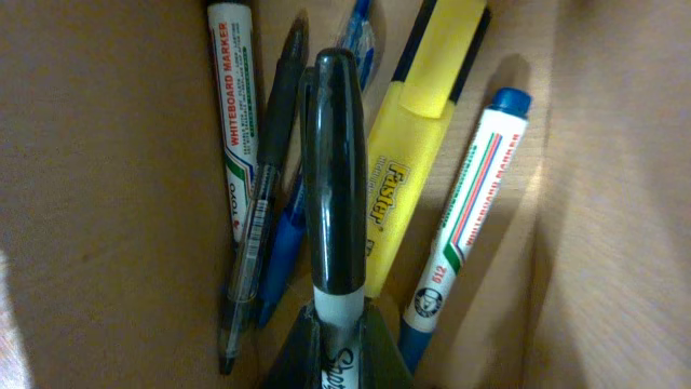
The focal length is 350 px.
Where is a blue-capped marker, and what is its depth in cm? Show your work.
Location: (500, 133)
Edge pixels: (442, 220), (476, 236)
Apparent size = sqrt((476 - 442)^2 + (236 - 220)^2) = 38 px
True size: about 1.4 cm
Depth = focal length * true size / apparent size = 350 * 1.4 / 38 = 12.9 cm
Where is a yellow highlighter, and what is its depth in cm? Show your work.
Location: (443, 47)
Edge pixels: (372, 127), (436, 152)
Apparent size = sqrt((436 - 372)^2 + (152 - 127)^2) = 69 px
True size: about 2.4 cm
Depth = focal length * true size / apparent size = 350 * 2.4 / 69 = 12.2 cm
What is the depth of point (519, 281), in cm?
15.3
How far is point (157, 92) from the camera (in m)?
0.10
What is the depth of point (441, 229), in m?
0.14
